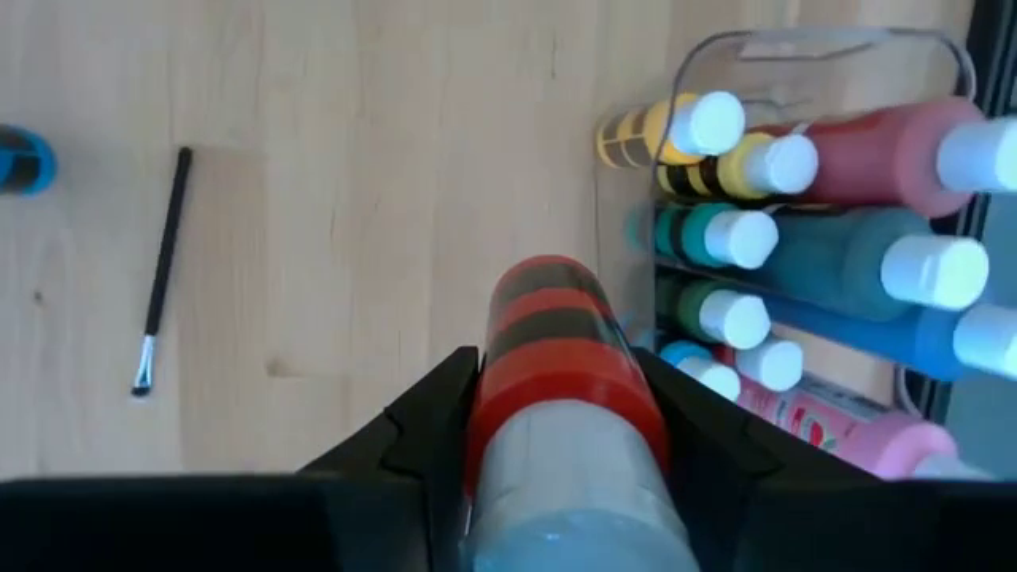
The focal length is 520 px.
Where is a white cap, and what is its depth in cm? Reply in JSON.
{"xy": [933, 270], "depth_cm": 19.8}
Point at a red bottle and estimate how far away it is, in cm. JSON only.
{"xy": [912, 156], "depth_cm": 21.5}
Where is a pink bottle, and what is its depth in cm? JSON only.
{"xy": [887, 442], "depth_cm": 24.4}
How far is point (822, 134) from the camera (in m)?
0.254
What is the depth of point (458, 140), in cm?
30.6
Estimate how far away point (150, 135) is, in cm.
26.9
